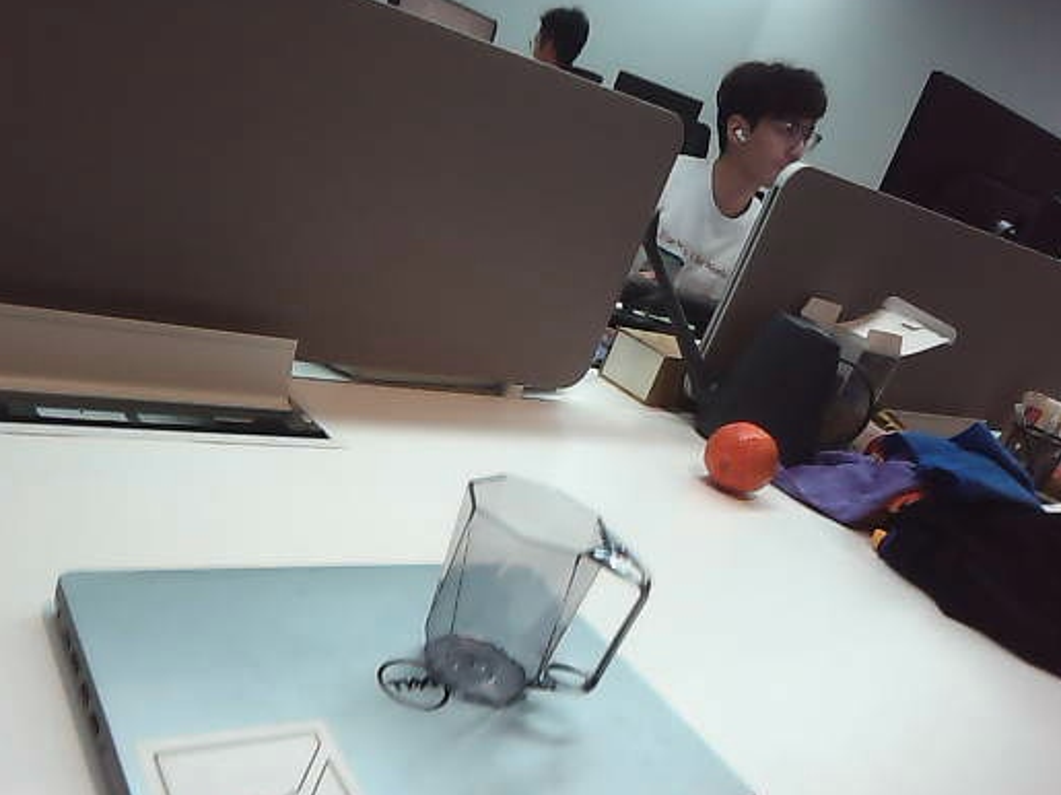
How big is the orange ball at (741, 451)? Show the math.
Real size ≈ 7.6 cm
Edge pixels: (741, 423), (741, 493)
Size in the image = 493 - 423 = 70 px
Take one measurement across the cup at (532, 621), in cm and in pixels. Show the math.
Real size ≈ 11.6 cm
Edge pixels: (507, 702), (570, 500)
Size in the image = √((570 - 507)² + (702 - 500)²) = 212 px
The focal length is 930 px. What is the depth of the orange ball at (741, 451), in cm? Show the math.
Distance = focal length × real size / size in the image = 930 × 7.6 / 70 = 101.0 cm
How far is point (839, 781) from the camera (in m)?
0.584
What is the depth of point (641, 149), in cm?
96.2
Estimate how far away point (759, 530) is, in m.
0.951
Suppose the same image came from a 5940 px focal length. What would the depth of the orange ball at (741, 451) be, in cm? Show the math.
Distance = focal length × real size / size in the image = 5940 × 7.6 / 70 = 644.9 cm
